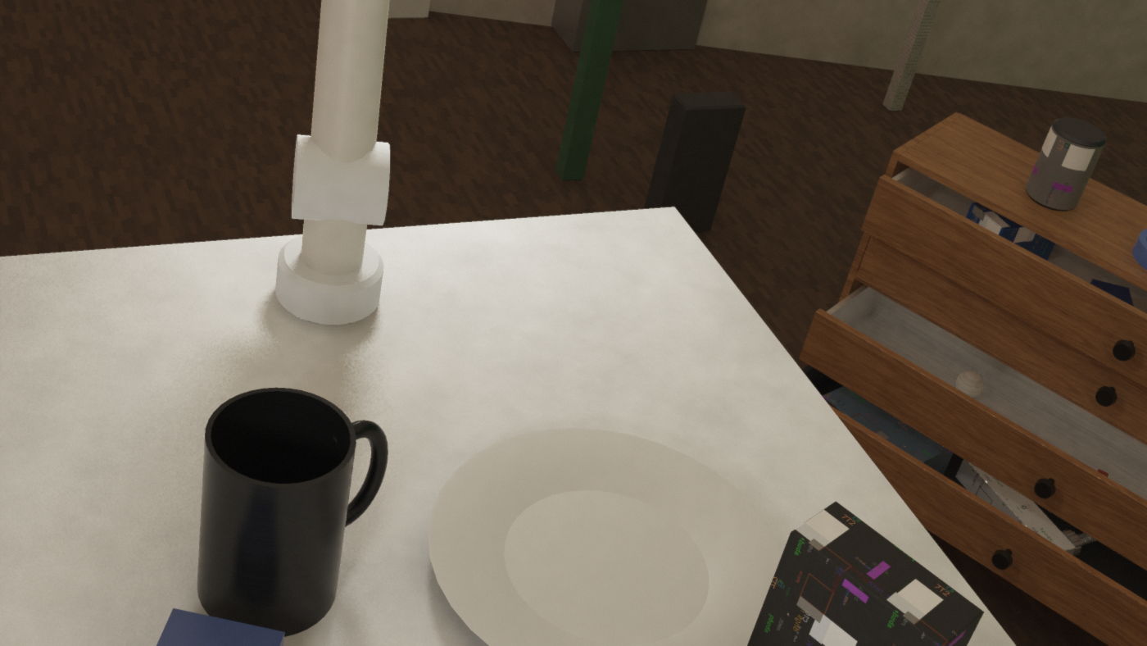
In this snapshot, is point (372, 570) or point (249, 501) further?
point (372, 570)

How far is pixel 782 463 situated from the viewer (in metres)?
1.012

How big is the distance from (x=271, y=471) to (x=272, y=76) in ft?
7.453

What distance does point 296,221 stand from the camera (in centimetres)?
260.0

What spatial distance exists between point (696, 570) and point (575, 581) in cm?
7.9

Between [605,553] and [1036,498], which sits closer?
[605,553]

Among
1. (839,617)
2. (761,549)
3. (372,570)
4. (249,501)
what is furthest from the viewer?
(761,549)

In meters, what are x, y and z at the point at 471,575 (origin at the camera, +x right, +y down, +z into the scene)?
(-0.059, 0.147, 0.861)

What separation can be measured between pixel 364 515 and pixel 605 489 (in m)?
0.156

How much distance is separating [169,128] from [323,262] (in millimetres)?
1865

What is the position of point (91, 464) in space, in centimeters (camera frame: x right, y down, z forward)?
(-29.0, 8.5, 89.1)

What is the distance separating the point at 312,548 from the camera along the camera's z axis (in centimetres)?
78.2

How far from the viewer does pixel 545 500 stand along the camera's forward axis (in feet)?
3.063

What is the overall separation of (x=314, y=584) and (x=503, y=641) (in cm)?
11.0

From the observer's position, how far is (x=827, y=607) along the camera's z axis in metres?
0.706

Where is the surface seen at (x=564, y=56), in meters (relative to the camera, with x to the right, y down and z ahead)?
(-0.019, -0.595, 3.306)

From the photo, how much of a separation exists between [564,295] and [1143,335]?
1.062m

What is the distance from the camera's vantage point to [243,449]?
32.19 inches

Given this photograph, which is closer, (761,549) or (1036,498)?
(761,549)

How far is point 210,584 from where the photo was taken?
2.634 feet

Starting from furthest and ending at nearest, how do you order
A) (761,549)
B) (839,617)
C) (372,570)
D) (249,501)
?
(761,549) > (372,570) > (249,501) > (839,617)

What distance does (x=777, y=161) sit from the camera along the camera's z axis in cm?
310.3

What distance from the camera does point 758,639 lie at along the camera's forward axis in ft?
2.455
